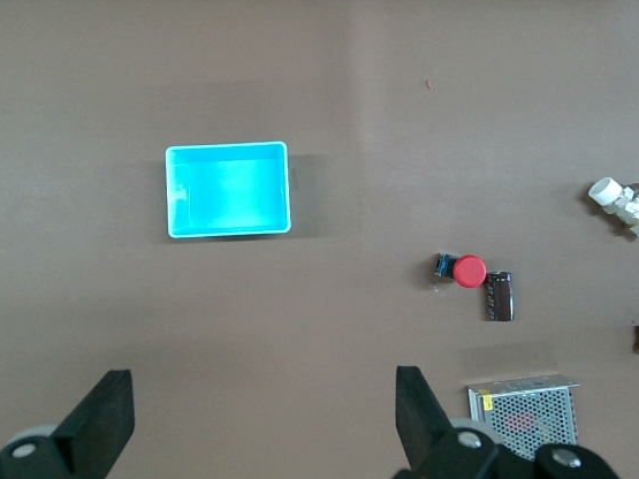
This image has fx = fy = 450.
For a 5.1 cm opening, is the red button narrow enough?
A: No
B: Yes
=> B
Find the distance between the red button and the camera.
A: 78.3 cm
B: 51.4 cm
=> B
